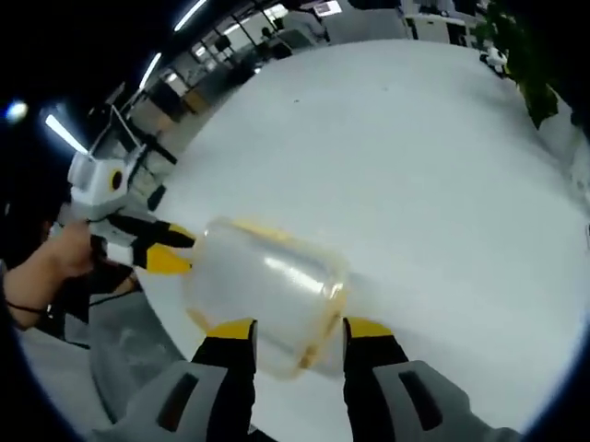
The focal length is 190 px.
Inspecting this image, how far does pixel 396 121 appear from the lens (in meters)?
0.255

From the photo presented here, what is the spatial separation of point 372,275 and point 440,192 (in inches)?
5.02

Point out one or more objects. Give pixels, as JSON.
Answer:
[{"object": "container", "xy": [263, 291]}]

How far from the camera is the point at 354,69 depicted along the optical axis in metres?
0.398

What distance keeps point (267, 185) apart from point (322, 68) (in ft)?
1.629

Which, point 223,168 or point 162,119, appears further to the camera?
point 162,119

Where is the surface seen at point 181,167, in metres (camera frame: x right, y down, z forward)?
(-0.409, -0.211, 0.576)

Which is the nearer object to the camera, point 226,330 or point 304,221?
point 226,330

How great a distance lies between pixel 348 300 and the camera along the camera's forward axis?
0.184 m

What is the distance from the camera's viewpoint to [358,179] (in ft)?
0.790

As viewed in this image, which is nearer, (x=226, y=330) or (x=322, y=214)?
(x=226, y=330)

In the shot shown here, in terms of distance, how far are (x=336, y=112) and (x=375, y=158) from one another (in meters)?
0.155

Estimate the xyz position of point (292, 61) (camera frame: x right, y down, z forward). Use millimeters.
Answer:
(-24, -783, 674)

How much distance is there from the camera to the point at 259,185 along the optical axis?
32.1 cm

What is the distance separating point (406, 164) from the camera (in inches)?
8.57

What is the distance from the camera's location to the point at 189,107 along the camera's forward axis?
11.586 feet

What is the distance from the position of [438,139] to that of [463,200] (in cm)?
10.6

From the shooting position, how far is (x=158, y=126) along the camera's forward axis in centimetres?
366.8
